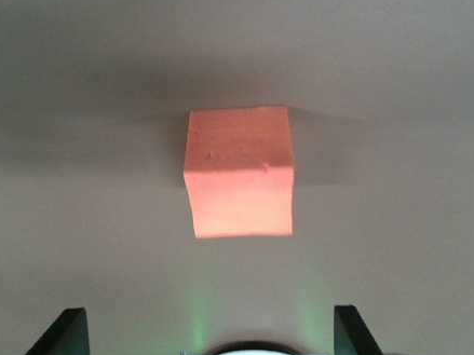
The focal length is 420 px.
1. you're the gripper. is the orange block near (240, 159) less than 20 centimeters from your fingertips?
Yes
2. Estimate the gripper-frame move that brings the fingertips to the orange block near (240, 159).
Right: 1.2 centimeters, then up: 5.2 centimeters, then forward: 7.9 centimeters
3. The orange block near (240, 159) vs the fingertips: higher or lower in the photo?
Higher
